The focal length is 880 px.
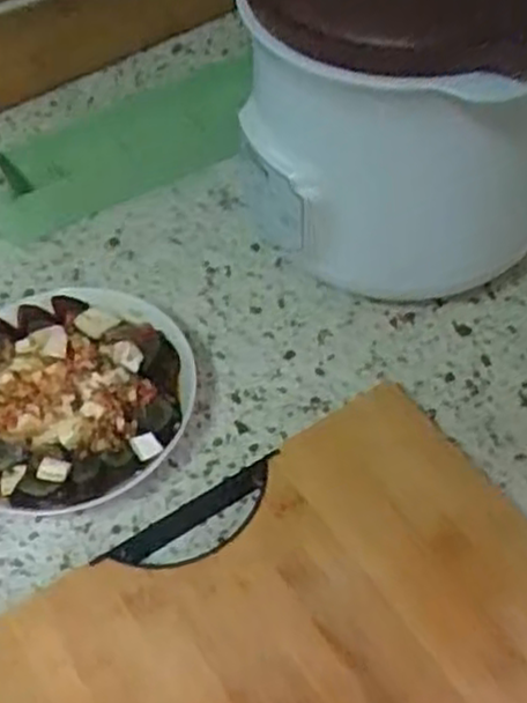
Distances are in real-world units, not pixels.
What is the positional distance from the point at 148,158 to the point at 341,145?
28.5cm

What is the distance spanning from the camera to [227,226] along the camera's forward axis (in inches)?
26.67

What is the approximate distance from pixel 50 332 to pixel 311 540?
222mm

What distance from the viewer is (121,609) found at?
46.9 centimetres

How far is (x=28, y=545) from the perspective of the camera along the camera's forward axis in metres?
0.519

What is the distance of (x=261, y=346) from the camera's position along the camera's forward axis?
597 millimetres

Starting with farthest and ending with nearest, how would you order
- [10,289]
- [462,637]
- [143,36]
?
[143,36]
[10,289]
[462,637]

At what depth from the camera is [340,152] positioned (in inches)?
19.52

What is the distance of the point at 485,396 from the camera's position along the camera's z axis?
21.90 inches

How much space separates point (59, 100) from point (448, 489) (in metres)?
0.512

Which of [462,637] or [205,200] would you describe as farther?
[205,200]

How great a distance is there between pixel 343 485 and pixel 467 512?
0.069m

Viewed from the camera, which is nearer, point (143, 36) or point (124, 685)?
point (124, 685)

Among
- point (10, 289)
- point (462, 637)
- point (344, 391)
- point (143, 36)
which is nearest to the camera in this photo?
point (462, 637)

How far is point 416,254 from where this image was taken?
1.840ft

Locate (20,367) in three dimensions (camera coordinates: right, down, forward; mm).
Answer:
(-153, 10, 558)

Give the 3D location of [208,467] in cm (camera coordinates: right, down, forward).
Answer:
(-3.4, 7.2, 54.3)

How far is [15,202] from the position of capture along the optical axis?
2.256 feet

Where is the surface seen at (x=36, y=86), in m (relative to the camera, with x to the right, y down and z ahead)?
(-0.199, -0.232, 0.785)

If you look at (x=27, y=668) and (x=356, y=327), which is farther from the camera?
(x=356, y=327)

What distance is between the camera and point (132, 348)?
1.854 ft

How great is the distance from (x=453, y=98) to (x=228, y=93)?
1.100ft

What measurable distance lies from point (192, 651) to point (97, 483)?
0.119 metres
